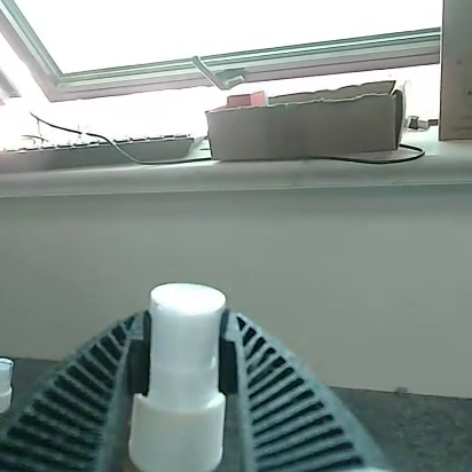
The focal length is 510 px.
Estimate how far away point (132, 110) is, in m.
1.053
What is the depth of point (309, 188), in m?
0.499
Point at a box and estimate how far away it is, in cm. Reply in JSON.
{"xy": [351, 119], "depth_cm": 44.7}
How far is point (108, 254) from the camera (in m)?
0.633
